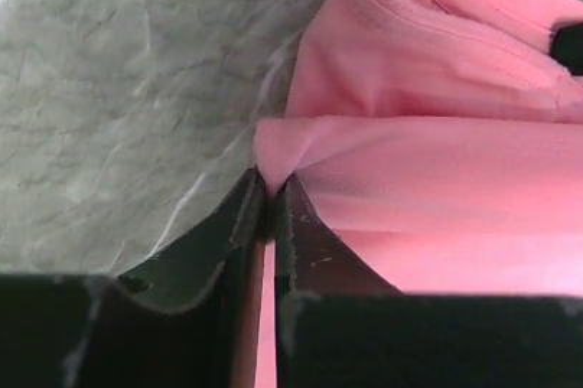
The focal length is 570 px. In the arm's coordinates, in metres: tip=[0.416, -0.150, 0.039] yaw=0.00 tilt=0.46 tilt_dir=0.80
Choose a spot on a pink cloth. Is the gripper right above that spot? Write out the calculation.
Pink cloth: pixel (475, 169)
Going straight down, the gripper lands at: (248, 130)
Error right in the image ≈ 0.060 m
Error up in the image ≈ -0.006 m
Image right, in the arm's axes = (cos(yaw), sin(yaw)) = (cos(0.00), sin(0.00)) = (1.000, 0.000)
Image up, in the arm's axes = (-sin(yaw), cos(yaw)) = (0.000, 1.000)
Move = error right * image right + error up * image up = 0.060 * (1.000, 0.000) + (-0.006) * (0.000, 1.000) = (0.060, -0.006) m
Target = tip + move = (0.416, -0.150) + (0.060, -0.006) = (0.476, -0.156) m
Length of the move = sqrt(0.060^2 + (-0.006)^2) = 0.060 m
Lined up (within 0.02 m)? 0.060 >= 0.02, so no
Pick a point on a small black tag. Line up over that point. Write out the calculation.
Small black tag: pixel (575, 41)
Going straight down, the gripper lands at: (248, 130)
Error right in the image ≈ 0.105 m
Error up in the image ≈ 0.019 m
Image right, in the arm's axes = (cos(yaw), sin(yaw)) = (cos(0.00), sin(0.00)) = (1.000, 0.000)
Image up, in the arm's axes = (-sin(yaw), cos(yaw)) = (0.000, 1.000)
Move = error right * image right + error up * image up = 0.105 * (1.000, 0.000) + 0.019 * (0.000, 1.000) = (0.105, 0.019) m
Target = tip + move = (0.416, -0.150) + (0.105, 0.019) = (0.521, -0.131) m
Length of the move = sqrt(0.105^2 + 0.019^2) = 0.107 m
Lined up to begin with (within 0.02 m)? 0.107 >= 0.02, so no
